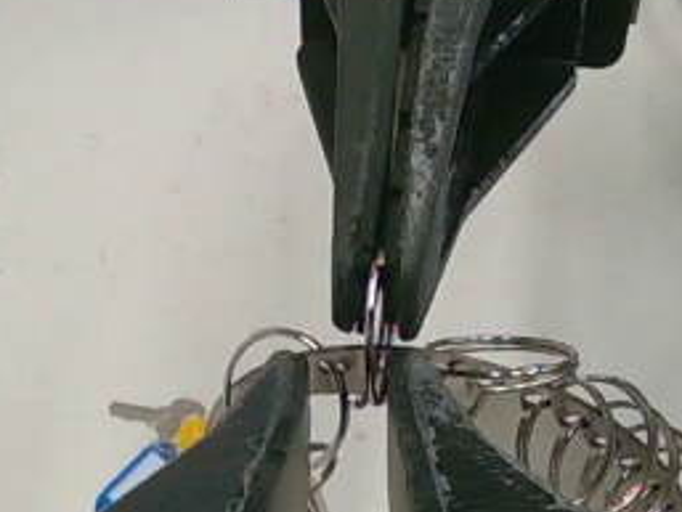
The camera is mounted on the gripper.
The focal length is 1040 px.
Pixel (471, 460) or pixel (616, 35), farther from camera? pixel (616, 35)
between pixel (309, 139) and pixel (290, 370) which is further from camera pixel (309, 139)
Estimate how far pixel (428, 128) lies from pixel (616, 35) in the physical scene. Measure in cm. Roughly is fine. 7
